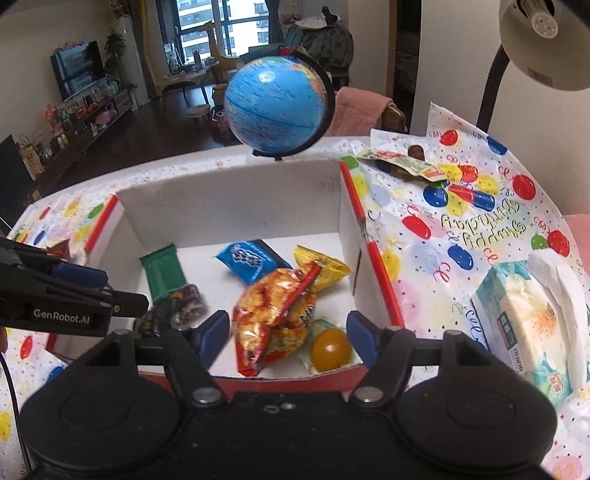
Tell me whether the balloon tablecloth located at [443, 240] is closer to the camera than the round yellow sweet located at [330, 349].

No

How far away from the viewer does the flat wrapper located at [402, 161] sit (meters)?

About 0.419 m

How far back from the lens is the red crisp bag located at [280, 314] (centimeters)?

About 20.2 cm

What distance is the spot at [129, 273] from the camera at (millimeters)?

About 308 mm

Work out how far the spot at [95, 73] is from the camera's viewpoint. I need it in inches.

About 103.6 in

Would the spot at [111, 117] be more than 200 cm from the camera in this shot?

Yes

